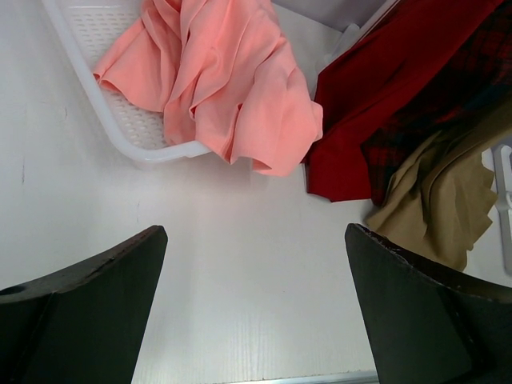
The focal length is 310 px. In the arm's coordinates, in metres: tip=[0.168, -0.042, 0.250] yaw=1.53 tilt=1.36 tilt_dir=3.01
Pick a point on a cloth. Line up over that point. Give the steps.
Cloth: pixel (209, 63)
Spot straight below the gripper: (172, 297)
Error right in the picture ≈ 0.004 m
Error up in the picture ≈ 0.297 m
Picture right, in the arm's axes = (cos(yaw), sin(yaw)) = (cos(1.53), sin(1.53)) = (0.041, 0.999)
Picture up, in the arm's axes = (-sin(yaw), cos(yaw)) = (-0.999, 0.041)
Move = error right · picture right + error up · picture up = 0.004 · (0.041, 0.999) + 0.297 · (-0.999, 0.041) = (-0.297, 0.016) m
New position = tip + move = (0.168, -0.042) + (-0.297, 0.016) = (-0.129, -0.026) m
Distance to move = √((-0.297)² + 0.016²) = 0.297 m
Lined up already (within 0.02 m)? 0.297 ≥ 0.02, so no
